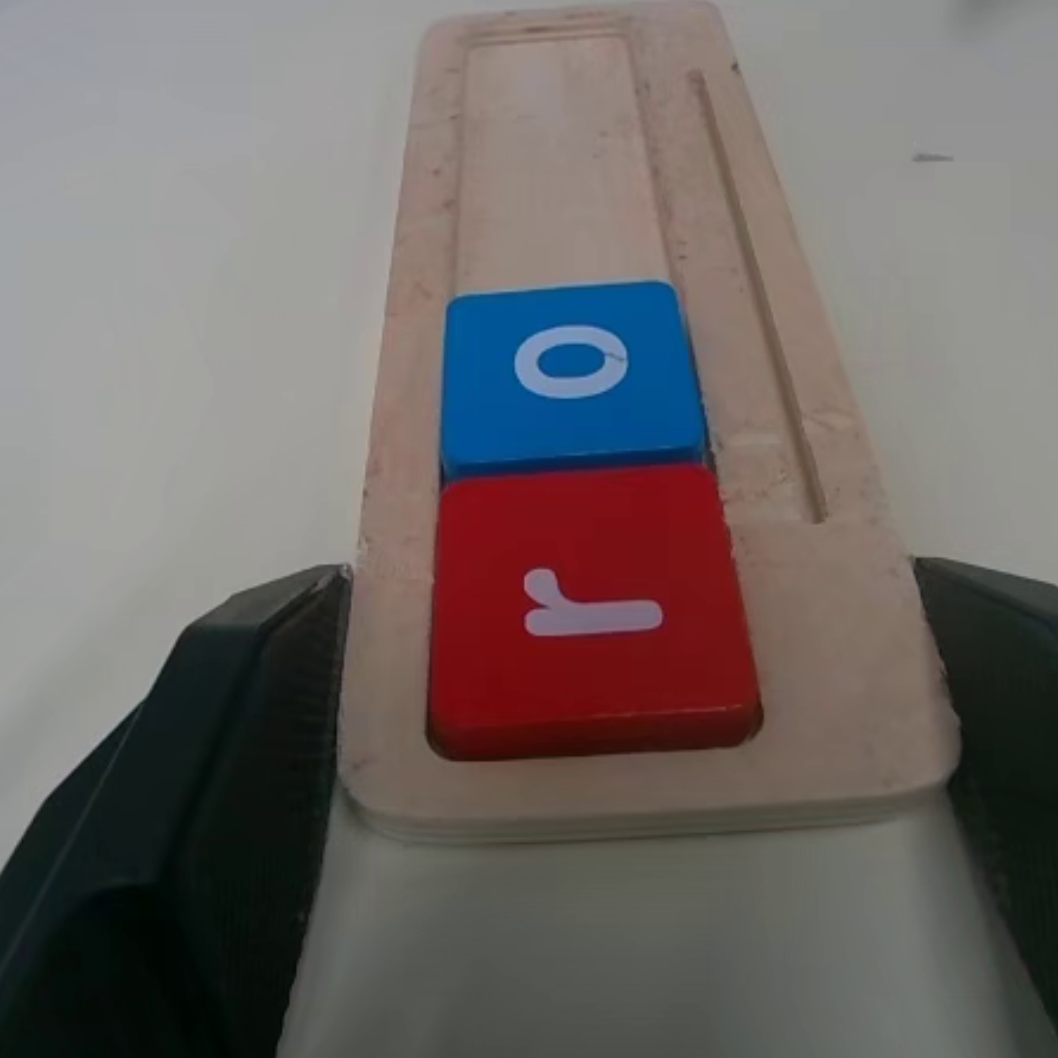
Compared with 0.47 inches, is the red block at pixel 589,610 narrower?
No.
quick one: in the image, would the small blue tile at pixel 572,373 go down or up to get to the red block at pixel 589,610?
Down.
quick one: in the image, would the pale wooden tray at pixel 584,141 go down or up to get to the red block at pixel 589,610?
Down.
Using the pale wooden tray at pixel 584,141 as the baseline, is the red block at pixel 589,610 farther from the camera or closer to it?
Closer.
